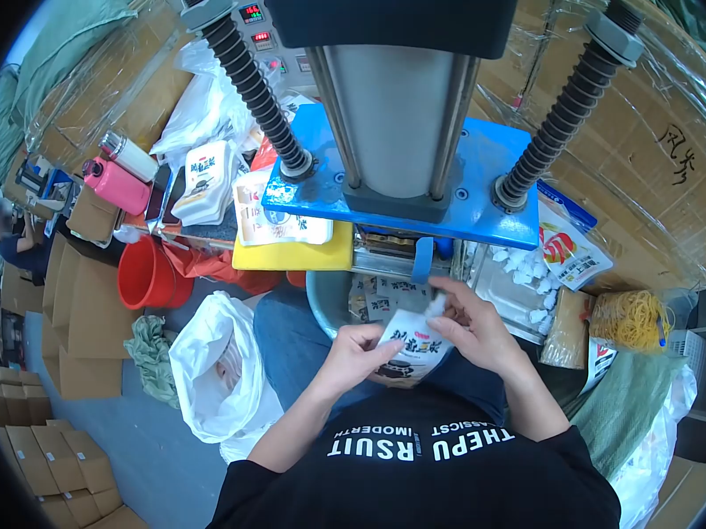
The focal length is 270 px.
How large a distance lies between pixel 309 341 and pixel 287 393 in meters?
0.114

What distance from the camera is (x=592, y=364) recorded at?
28.7 centimetres

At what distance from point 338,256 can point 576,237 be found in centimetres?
34.6

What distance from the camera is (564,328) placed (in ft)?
1.053

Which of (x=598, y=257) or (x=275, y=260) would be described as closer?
(x=598, y=257)

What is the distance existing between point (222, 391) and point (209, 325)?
1.493 feet

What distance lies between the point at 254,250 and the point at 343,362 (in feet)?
0.810

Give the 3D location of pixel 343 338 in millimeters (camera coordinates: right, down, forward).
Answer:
(-12, 89, 322)

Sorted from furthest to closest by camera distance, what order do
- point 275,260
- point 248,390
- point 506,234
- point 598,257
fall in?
point 248,390 → point 275,260 → point 598,257 → point 506,234

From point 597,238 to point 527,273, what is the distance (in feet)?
0.474

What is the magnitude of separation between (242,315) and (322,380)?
0.464 m

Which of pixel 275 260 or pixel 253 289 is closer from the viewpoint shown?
pixel 275 260

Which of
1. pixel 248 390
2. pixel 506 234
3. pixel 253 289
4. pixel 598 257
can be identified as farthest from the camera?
pixel 253 289

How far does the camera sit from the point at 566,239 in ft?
0.902

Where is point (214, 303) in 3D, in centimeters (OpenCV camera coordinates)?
(-39.2, 11.1, 69.4)

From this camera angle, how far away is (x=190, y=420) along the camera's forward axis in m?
0.572

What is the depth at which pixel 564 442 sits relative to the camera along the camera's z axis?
191 mm

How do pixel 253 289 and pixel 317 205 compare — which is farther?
pixel 253 289

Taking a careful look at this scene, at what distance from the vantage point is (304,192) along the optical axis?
21.5cm

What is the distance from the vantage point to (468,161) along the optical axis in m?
0.200

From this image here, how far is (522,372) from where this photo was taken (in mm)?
244

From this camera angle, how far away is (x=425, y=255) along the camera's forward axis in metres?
0.365

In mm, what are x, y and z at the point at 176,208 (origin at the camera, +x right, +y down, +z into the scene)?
(-355, -109, 454)
